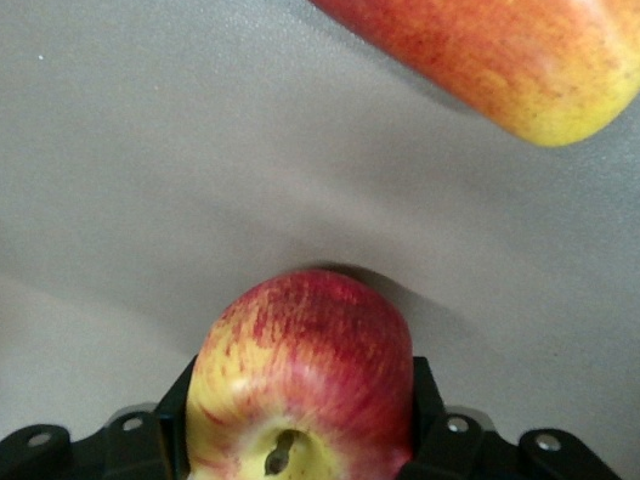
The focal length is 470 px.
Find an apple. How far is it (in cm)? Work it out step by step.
Location: (301, 393)
Edges: (190, 385), (412, 385)
Size in pixels = 412 - 190 = 222 px
Real size ~ 5.9 cm
Distance = focal length * real size / size in pixels = 470 * 5.9 / 222 = 12.5 cm
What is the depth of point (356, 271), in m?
0.169
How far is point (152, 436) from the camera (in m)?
0.107
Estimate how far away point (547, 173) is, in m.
0.149
